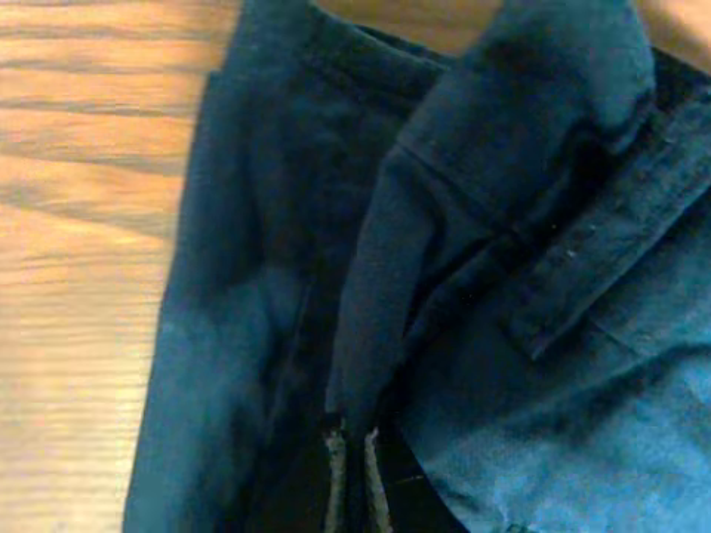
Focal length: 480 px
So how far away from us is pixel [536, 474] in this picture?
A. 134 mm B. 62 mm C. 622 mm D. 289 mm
A
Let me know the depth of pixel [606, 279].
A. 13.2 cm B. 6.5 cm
A
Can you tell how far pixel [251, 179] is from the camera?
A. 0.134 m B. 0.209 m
A
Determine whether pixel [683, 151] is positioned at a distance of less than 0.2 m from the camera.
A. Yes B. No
A
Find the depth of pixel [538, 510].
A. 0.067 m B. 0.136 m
B
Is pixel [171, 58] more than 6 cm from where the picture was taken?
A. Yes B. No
A
